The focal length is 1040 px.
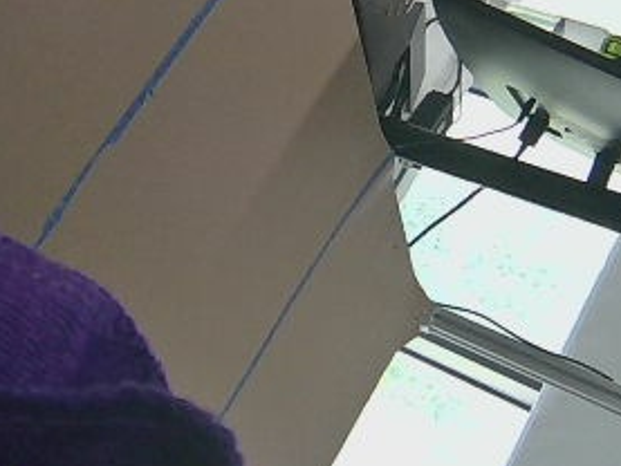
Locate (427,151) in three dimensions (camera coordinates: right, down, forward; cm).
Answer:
(13.0, -9.2, 118.7)

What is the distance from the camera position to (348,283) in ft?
3.81

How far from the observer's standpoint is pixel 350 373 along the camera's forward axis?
1287 mm

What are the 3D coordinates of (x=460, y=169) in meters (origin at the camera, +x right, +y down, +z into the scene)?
(0.165, -0.072, 1.177)

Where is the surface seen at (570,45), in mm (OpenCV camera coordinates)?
(220, -160, 909)

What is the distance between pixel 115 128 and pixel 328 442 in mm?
751

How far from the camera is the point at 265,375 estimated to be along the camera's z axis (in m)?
1.05

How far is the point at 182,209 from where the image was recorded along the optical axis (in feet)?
2.55

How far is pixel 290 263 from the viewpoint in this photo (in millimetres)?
1000

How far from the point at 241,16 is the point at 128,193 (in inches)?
6.08

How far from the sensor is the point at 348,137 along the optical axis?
1002 millimetres

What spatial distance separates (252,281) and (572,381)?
0.58 meters

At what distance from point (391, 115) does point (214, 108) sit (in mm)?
546

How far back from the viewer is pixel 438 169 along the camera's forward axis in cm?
119.3

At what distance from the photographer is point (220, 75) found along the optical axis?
751 mm

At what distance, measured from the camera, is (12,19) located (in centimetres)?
53.9
